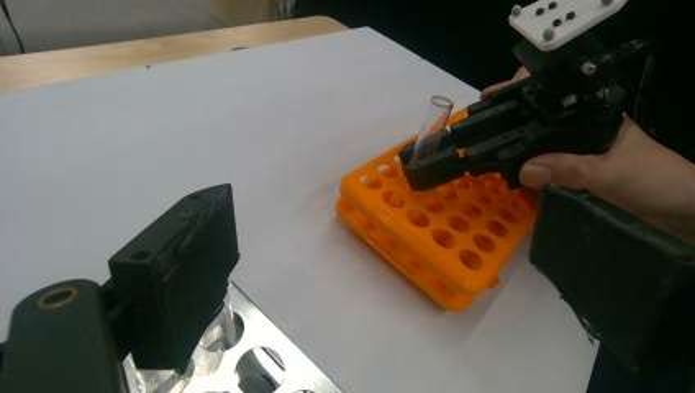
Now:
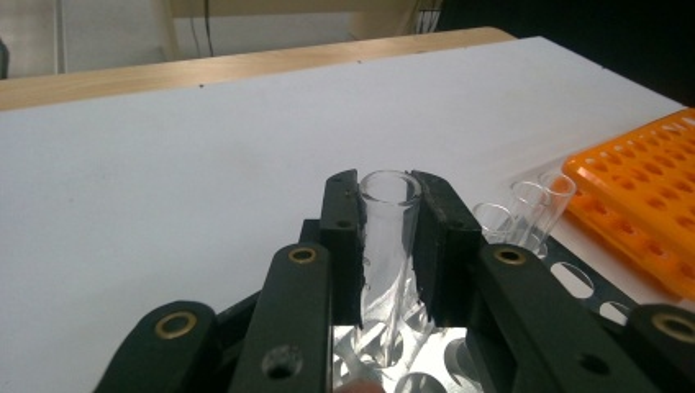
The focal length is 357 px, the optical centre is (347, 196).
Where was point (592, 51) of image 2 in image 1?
[435, 35]
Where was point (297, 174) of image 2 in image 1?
[14, 234]
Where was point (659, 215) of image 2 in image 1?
[419, 232]
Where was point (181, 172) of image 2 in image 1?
out of view
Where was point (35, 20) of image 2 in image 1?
out of view
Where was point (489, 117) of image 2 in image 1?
[295, 123]
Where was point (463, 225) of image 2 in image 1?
on the gripper
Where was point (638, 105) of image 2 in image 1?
[447, 97]
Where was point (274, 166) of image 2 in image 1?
out of view
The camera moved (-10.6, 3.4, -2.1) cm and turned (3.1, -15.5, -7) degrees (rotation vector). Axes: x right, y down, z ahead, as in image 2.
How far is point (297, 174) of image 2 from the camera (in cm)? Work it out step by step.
In image 1: (14, 234)
Lens distortion: small
With the camera's turn undone = (14, 234) rotated by (-3.1, 15.5, 7) degrees = (157, 217)
Parallax in x = 157 − 297 = -140 px
Pixels from centre = 157 − 347 = -190 px
Depth = (focal length × move right − pixels from centre × move ahead) / parallax = (357 × (-10.6) − (-190) × (-2.1)) / (-140) = (-3784.2 − 399) / (-140) = -4183.2 / (-140) = 29.9 cm
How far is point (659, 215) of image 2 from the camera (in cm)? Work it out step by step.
In image 1: (419, 232)
Lens distortion: small
With the camera's turn undone = (419, 232) rotated by (-3.1, 15.5, 7) degrees = (522, 272)
Parallax in x = 522 − 659 = -137 px
Pixels from centre = 522 − 347 = 175 px
Depth = (focal length × move right − pixels from centre × move ahead) / parallax = (357 × (-10.6) − 175 × (-2.1)) / (-137) = (-3784.2 − (-367.5)) / (-137) = -3416.7 / (-137) = 24.9 cm
